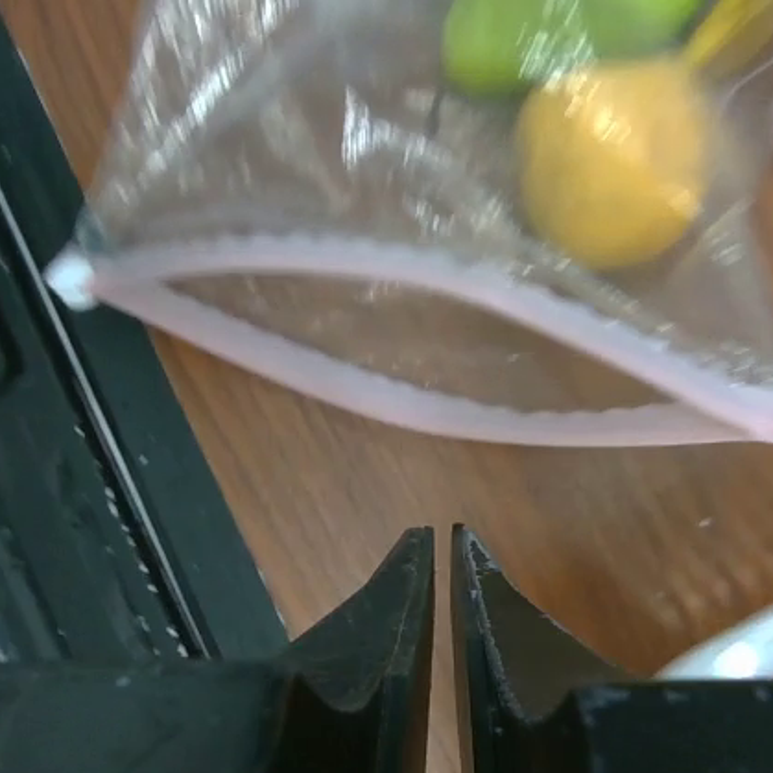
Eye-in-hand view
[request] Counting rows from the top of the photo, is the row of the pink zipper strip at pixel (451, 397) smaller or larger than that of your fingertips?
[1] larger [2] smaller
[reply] 2
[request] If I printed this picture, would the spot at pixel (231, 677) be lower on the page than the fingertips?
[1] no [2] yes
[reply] 2
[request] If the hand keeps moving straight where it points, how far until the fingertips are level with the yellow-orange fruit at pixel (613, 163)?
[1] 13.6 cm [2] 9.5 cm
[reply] 1
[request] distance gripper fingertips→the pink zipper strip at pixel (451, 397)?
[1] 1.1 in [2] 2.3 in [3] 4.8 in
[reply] 3
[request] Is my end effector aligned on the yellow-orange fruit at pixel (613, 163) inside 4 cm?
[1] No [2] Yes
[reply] 1
